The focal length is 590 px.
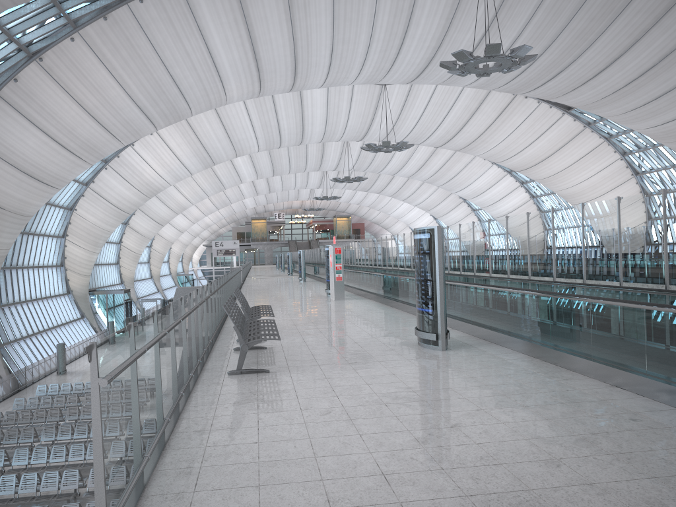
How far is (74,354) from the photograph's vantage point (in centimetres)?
4028

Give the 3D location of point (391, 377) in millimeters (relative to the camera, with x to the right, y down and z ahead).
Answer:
(644, 1490, 7010)

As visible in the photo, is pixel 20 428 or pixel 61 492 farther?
pixel 20 428

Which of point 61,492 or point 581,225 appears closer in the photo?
point 581,225

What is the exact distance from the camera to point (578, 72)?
33.0 meters

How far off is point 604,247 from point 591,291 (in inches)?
28.5

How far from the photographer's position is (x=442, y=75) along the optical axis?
1367 inches

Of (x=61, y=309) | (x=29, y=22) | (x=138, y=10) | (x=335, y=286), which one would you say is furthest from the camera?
(x=61, y=309)

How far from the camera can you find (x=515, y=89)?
3680 centimetres

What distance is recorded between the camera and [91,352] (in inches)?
123

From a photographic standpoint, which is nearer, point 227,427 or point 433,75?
point 227,427

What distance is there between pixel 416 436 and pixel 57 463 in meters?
18.2

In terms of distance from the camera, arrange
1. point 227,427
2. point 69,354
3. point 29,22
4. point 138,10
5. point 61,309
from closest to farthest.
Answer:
1. point 227,427
2. point 29,22
3. point 138,10
4. point 69,354
5. point 61,309

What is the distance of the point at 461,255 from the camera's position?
15.3 metres

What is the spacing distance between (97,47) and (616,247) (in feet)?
77.7

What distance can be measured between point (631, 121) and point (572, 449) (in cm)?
3859

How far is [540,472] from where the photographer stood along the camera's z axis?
3887mm

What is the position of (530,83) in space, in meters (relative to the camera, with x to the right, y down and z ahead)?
(11.52, -10.18, 35.06)

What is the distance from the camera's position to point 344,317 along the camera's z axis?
555 inches

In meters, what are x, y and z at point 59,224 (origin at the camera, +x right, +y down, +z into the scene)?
(-20.70, -2.18, 43.46)

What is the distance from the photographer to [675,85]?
1279 inches

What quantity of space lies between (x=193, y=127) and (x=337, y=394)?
4077 centimetres

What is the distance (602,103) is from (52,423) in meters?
34.4
